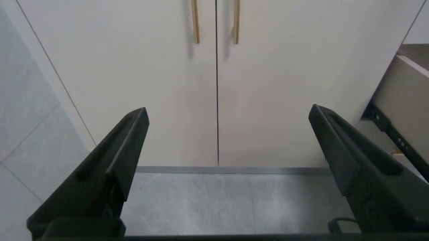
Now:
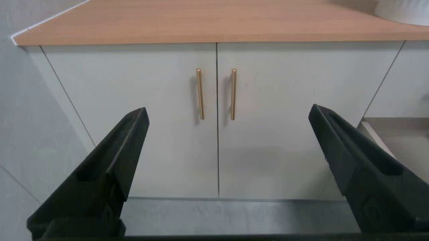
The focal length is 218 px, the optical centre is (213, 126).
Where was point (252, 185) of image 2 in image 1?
[258, 149]
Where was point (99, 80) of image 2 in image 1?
out of view
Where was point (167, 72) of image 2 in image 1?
out of view
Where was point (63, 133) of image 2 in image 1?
[24, 66]
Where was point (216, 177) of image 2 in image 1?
[215, 137]
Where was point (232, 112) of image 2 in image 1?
[235, 30]
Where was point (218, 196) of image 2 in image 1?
[217, 164]
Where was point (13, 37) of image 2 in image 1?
out of view
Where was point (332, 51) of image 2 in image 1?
out of view
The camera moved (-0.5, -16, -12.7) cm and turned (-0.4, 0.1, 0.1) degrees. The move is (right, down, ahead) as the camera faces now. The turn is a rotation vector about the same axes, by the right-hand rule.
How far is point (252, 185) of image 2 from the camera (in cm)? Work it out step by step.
Match in image 1: (258, 149)
Lens distortion: small
With the camera's turn undone = (258, 149) rotated by (0.4, -0.1, -0.1) degrees = (258, 147)
Disparity in y = 147 - 185 = -38 px
Pixels from centre = 147 - 126 = 21 px
Depth = (focal length * move down - pixels from centre * move ahead) / disparity = (218 * (-16) - 21 * (-12.7)) / (-38) = (-3488 - (-266.7)) / (-38) = -3221.3 / (-38) = 84.8 cm
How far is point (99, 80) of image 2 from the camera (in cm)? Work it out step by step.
Match in image 1: out of view, so can't triangulate
Depth by eye ≈ 53.6 cm
